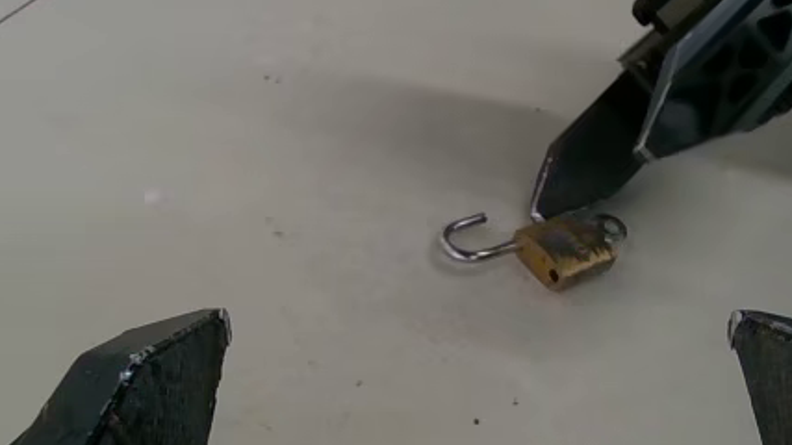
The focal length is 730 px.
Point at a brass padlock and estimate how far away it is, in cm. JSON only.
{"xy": [566, 249], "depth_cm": 21.2}
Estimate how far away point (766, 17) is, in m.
0.188
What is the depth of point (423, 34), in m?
0.297
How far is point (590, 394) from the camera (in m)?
0.181
